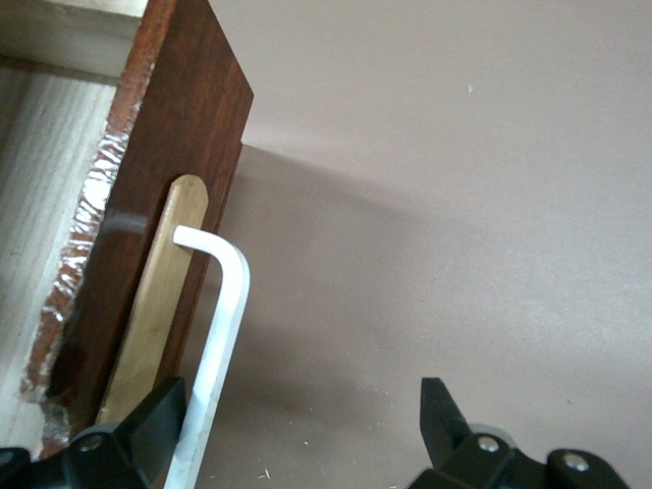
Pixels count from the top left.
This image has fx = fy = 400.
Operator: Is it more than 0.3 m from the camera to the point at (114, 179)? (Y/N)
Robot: N
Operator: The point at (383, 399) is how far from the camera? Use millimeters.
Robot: Maybe 276 mm.
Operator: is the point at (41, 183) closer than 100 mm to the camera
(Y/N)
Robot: N
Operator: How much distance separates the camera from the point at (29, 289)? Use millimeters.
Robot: Looks like 235 mm.
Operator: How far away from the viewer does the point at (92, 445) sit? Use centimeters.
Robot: 10.9 cm.
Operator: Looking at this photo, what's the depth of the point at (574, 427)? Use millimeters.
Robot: Close to 258 mm.
